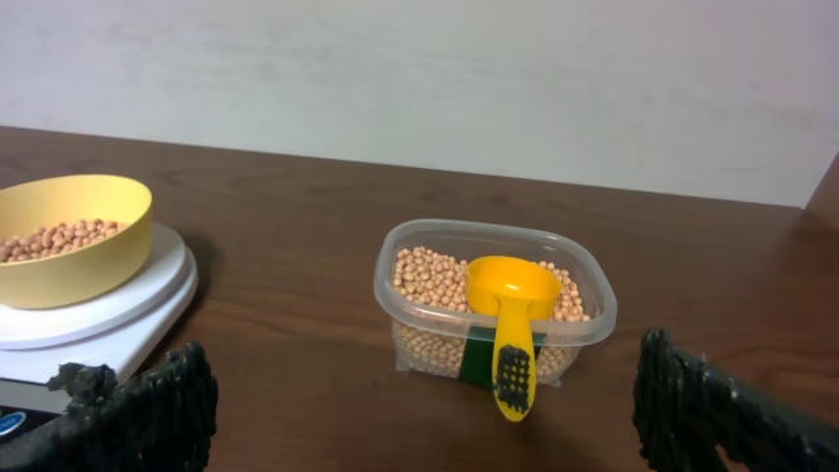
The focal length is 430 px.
Is the yellow scoop sitting left or right of the fingertips? Tell me briefly.

Right, I think.

Is the small round pale yellow bowl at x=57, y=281 sitting left or right of the fingertips? Tell me briefly.

Left, I think.

How far does the camera sit from the yellow scoop in mm? Answer in a sentence.

The depth is 264 mm.

Tool tip moves 260 mm along its heading. Still short of the small round pale yellow bowl afterwards?

no

